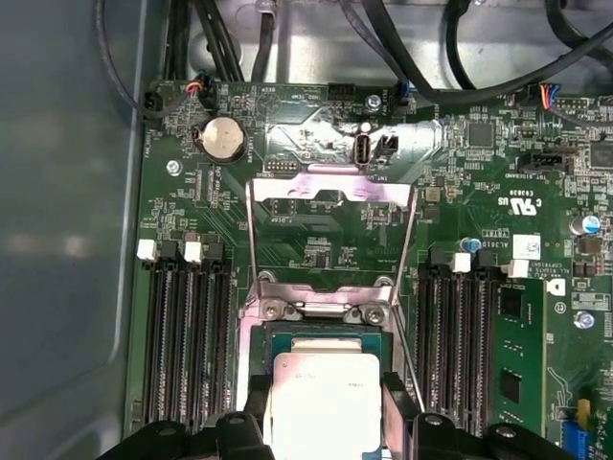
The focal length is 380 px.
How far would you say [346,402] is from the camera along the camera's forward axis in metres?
0.15

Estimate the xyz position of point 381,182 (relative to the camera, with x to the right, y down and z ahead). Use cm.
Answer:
(3.6, -2.4, 18.0)

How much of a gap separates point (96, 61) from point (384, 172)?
13.0 cm

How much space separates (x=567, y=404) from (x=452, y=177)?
0.382 ft

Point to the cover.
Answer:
(329, 189)

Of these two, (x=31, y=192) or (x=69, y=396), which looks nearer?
(x=31, y=192)

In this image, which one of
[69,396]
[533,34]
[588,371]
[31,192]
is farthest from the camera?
[533,34]

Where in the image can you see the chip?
(321, 411)

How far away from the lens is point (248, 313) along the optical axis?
6.90 inches

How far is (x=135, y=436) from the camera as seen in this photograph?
0.321ft

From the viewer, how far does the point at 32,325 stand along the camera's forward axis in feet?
0.39

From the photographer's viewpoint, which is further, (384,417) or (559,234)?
(559,234)

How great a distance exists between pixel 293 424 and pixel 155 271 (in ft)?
0.30

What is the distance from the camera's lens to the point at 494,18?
19.9 cm

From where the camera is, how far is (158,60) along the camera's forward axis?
0.648 feet

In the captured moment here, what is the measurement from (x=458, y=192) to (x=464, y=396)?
0.09m

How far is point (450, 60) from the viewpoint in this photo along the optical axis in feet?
0.63

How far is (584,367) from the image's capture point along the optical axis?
173 millimetres

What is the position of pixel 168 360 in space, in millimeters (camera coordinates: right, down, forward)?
(-63, 59, 175)
